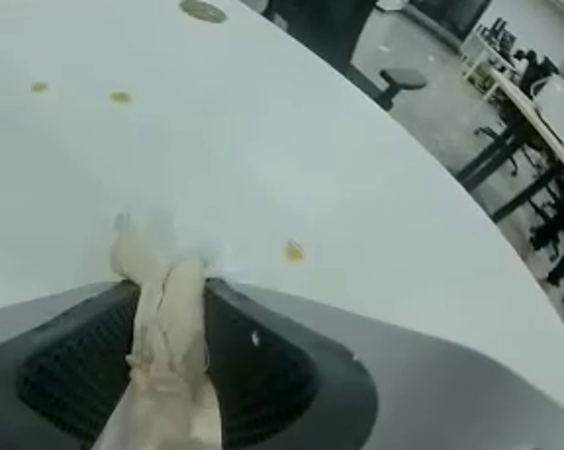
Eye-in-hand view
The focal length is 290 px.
distance camera to the point at <22, 34> (cm): 12.9
range to the point at <159, 102> (cm): 16.8
the point at <145, 126> distance from lens (cm): 15.4
the point at <237, 26> ↔ the point at <159, 102> distance (cm): 17.9
camera-nearest of the point at <55, 210> and the point at <163, 225>: point at <55, 210>
